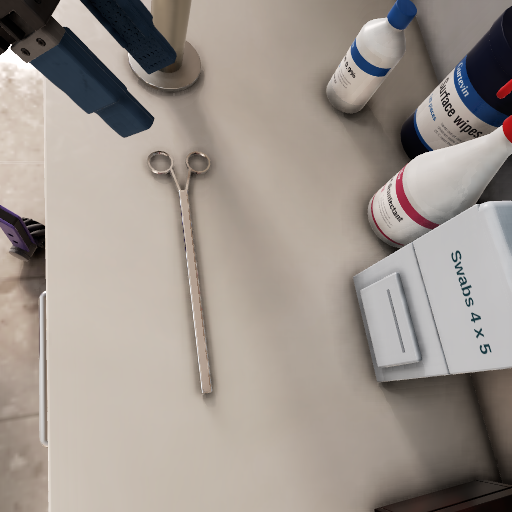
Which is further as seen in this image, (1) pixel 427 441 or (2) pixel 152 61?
(1) pixel 427 441

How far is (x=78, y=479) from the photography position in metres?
0.406

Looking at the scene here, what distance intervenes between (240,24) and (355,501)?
66.9cm

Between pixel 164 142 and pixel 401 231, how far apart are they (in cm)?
32.9

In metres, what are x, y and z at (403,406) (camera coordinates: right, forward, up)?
(0.181, 0.522, -0.185)

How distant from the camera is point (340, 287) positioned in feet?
1.811

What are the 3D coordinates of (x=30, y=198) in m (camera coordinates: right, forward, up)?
(-0.728, 1.372, 0.186)

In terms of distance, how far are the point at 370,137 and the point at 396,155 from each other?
0.161ft

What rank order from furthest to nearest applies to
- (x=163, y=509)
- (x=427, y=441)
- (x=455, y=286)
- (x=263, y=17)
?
(x=263, y=17), (x=427, y=441), (x=163, y=509), (x=455, y=286)

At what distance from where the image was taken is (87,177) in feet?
1.666

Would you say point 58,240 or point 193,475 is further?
point 58,240

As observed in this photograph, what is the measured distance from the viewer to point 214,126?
1.906ft

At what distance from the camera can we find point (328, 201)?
592 mm

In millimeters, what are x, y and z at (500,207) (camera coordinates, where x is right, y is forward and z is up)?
(203, 353, 40)

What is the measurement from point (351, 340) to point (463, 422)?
177 mm

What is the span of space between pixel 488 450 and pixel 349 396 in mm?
198

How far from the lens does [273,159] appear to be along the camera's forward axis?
59.0 cm

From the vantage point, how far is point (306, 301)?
53.2 cm

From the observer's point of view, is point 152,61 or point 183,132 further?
point 183,132

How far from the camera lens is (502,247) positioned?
343 millimetres

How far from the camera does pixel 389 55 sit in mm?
548

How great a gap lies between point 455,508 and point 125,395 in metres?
0.356

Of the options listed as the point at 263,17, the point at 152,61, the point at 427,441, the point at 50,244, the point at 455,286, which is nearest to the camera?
the point at 152,61
